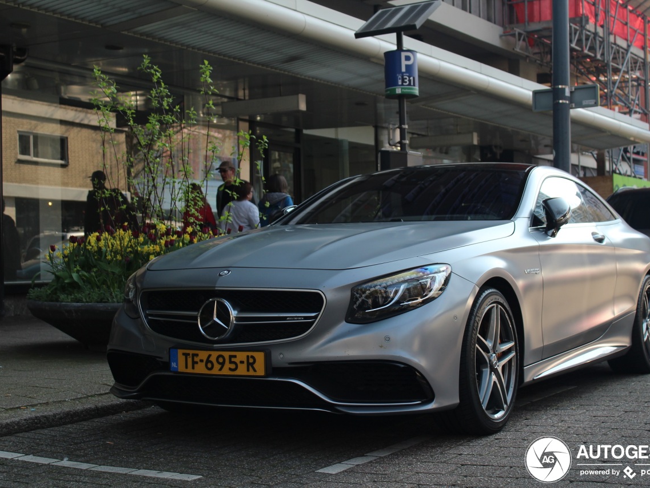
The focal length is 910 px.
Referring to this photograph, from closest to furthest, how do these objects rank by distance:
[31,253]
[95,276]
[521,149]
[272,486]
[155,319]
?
1. [272,486]
2. [155,319]
3. [95,276]
4. [31,253]
5. [521,149]

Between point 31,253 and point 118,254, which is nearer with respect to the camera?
point 118,254

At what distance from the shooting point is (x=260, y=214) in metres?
11.4

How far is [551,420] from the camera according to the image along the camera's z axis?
5.01 meters

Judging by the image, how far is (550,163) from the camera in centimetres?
3116

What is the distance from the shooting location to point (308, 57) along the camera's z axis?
42.4ft

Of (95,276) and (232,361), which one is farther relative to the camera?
(95,276)

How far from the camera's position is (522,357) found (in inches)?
193

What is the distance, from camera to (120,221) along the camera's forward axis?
9.90m

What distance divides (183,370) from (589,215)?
10.8 ft

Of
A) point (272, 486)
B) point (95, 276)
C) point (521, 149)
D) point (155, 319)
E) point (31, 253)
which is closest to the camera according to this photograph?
point (272, 486)

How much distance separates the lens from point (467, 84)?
628 inches

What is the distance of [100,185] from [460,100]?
26.1 ft

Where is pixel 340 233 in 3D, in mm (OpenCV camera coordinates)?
(83, -56, 4925)

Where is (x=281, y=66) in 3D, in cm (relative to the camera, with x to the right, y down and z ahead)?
(-63, -258, 1323)

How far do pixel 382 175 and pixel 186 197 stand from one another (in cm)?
308

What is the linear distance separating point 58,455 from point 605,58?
2550 cm

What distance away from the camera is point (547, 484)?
3.74 m

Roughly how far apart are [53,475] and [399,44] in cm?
724

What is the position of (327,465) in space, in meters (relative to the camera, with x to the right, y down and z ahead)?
(0.01, 1.00, 4.11)

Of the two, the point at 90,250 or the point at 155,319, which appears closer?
the point at 155,319

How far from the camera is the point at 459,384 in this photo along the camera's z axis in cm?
430

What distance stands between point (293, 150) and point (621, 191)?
9.67 m
